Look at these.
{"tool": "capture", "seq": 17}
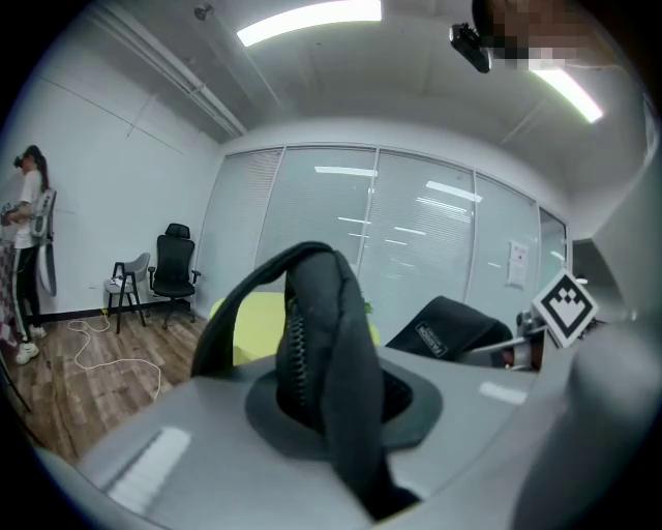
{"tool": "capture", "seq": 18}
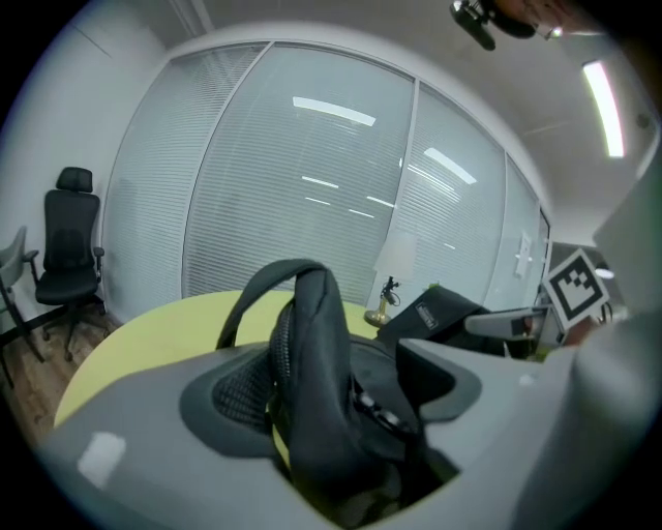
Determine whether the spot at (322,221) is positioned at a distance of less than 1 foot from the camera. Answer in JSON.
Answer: {"estimate": false}
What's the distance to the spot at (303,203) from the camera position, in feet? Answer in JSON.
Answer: {"estimate_ft": 2.4}
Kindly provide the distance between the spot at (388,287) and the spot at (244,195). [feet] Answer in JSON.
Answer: {"estimate_ft": 2.6}
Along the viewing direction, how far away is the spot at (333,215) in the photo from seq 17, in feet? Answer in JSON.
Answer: {"estimate_ft": 4.9}
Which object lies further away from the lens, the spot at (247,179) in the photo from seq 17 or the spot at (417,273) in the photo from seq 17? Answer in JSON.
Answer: {"estimate": "spot at (247,179) in the photo from seq 17"}
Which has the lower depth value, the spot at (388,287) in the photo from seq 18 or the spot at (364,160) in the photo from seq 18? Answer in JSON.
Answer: {"estimate": "spot at (388,287) in the photo from seq 18"}
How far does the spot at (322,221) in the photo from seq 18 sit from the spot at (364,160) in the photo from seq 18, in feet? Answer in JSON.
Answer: {"estimate_ft": 1.3}
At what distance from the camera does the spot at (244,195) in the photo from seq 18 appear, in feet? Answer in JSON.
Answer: {"estimate_ft": 2.2}
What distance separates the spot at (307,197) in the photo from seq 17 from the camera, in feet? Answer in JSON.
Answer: {"estimate_ft": 5.1}
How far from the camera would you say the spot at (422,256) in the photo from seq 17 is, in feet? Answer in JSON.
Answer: {"estimate_ft": 4.4}
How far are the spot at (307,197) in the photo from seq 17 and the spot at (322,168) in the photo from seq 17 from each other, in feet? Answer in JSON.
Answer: {"estimate_ft": 1.2}
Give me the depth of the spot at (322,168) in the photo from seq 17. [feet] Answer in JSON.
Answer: {"estimate_ft": 5.1}
